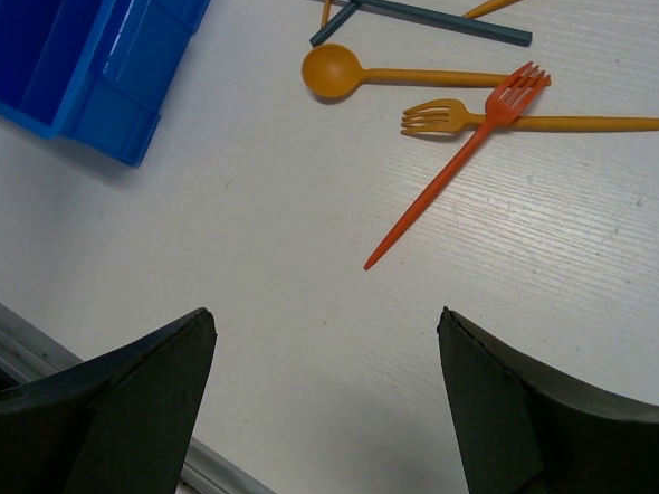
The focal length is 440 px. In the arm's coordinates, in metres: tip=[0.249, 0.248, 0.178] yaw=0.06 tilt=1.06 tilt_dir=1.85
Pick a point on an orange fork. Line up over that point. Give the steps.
Orange fork: pixel (514, 96)
Going straight down, the gripper lands at: (420, 326)
Offset right in the image: about 0.067 m
Offset up in the image: about 0.148 m
Image right, in the arm's axes = (cos(yaw), sin(yaw)) = (cos(0.06), sin(0.06)) = (0.998, 0.060)
Image up, in the arm's axes = (-sin(yaw), cos(yaw)) = (-0.060, 0.998)
Move = offset right * image right + offset up * image up = 0.067 * (0.998, 0.060) + 0.148 * (-0.060, 0.998) = (0.058, 0.152) m
Goal = tip + move = (0.249, 0.248) + (0.058, 0.152) = (0.307, 0.400) m
Length of the move = sqrt(0.058^2 + 0.152^2) = 0.163 m
Lined up to begin with (within 0.02 m)? 0.163 >= 0.02, so no
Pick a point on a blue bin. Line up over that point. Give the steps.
Blue bin: pixel (82, 68)
Going straight down, the gripper lands at: (420, 326)
Offset right in the image: about -0.230 m
Offset up in the image: about 0.187 m
Image right, in the arm's axes = (cos(yaw), sin(yaw)) = (cos(0.06), sin(0.06)) = (0.998, 0.060)
Image up, in the arm's axes = (-sin(yaw), cos(yaw)) = (-0.060, 0.998)
Move = offset right * image right + offset up * image up = -0.230 * (0.998, 0.060) + 0.187 * (-0.060, 0.998) = (-0.241, 0.173) m
Goal = tip + move = (0.249, 0.248) + (-0.241, 0.173) = (0.008, 0.421) m
Length of the move = sqrt((-0.241)^2 + 0.173^2) = 0.297 m
Lined up to begin with (within 0.02 m)? 0.297 >= 0.02, so no
